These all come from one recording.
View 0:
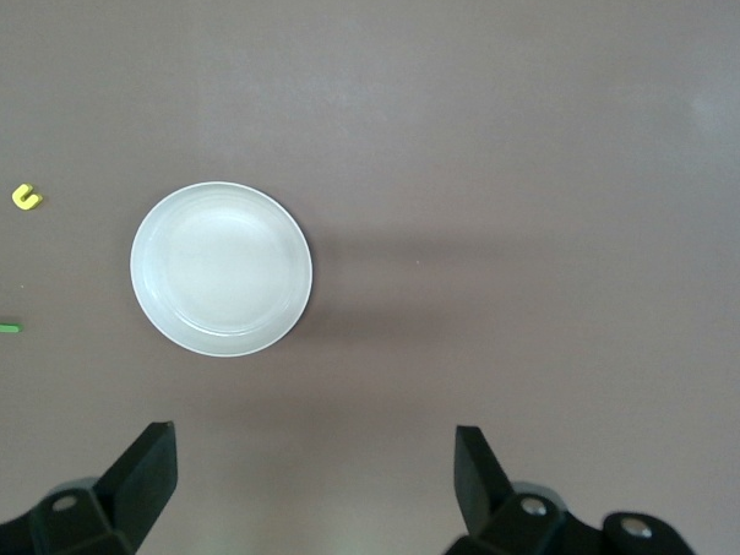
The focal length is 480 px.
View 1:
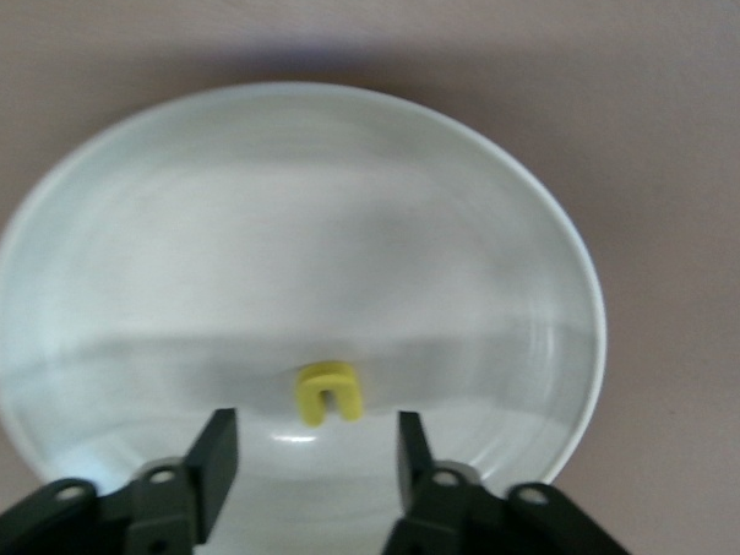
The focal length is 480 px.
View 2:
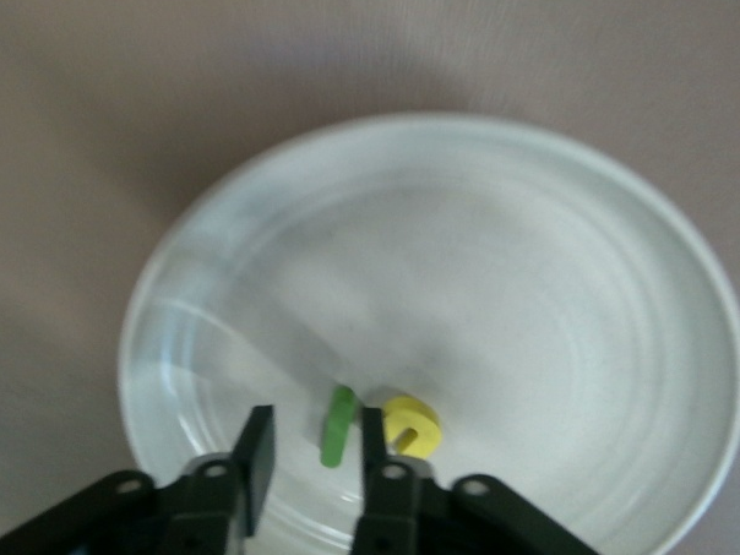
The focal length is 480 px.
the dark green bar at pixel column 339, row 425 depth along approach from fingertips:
0.4 inches
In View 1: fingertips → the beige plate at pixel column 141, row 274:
3.2 inches
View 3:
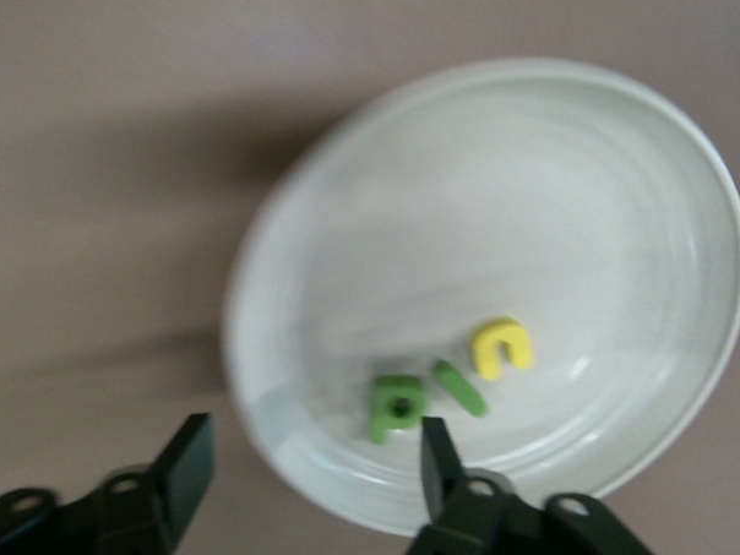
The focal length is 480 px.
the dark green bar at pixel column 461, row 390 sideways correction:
2.3 inches to the right
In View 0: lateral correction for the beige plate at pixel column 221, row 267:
5.3 inches to the left
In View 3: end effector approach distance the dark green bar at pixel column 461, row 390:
1.5 inches
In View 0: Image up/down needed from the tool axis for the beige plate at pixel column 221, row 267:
up
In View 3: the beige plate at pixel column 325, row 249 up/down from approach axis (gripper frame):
2.5 inches up
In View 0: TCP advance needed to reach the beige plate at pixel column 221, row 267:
15.1 inches
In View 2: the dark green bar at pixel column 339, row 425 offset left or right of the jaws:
0.3 inches to the right
